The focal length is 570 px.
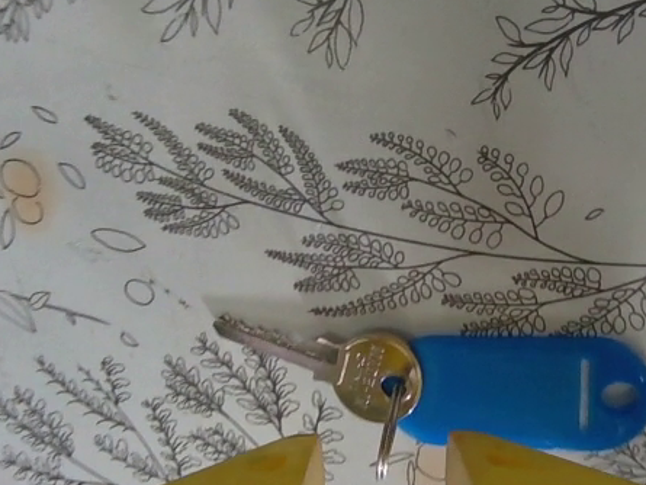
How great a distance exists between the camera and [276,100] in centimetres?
9.9

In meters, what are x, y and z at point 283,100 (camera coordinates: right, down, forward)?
(-0.007, -0.024, 0.099)

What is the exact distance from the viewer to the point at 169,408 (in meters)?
0.125

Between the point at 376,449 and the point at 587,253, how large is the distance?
0.057m

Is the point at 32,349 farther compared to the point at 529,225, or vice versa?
the point at 32,349

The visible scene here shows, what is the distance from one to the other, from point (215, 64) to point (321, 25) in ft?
0.066

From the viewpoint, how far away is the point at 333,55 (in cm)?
9.4

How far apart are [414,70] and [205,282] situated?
0.186 ft

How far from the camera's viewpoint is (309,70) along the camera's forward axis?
0.315 ft

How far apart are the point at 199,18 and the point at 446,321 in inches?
2.69

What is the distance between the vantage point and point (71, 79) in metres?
0.109

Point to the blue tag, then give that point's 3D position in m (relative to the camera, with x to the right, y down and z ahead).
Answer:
[534, 398], at (0.038, 0.028, 0.099)

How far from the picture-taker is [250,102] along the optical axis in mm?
100

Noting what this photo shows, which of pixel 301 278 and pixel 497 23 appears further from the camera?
pixel 301 278

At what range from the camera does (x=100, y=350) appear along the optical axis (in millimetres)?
126

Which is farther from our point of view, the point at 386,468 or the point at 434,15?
the point at 386,468

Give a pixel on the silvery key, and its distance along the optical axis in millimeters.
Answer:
[346, 365], 109 millimeters

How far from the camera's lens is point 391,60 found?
92 mm

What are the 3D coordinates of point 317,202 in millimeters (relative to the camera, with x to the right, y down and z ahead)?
(-1, -7, 103)
